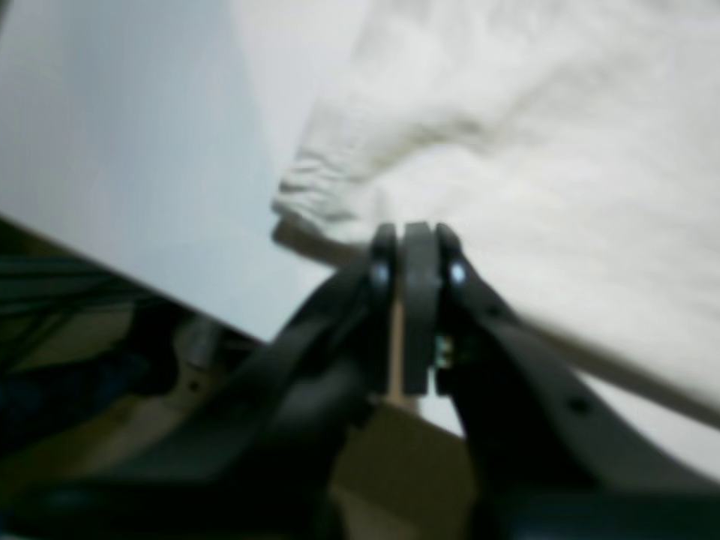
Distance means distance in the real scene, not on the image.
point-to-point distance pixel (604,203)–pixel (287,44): 11.8 centimetres
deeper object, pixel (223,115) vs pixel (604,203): pixel (223,115)
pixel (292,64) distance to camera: 14.4 centimetres
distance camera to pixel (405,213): 13.5 centimetres
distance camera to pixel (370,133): 13.7 centimetres
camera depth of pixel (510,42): 12.6 centimetres
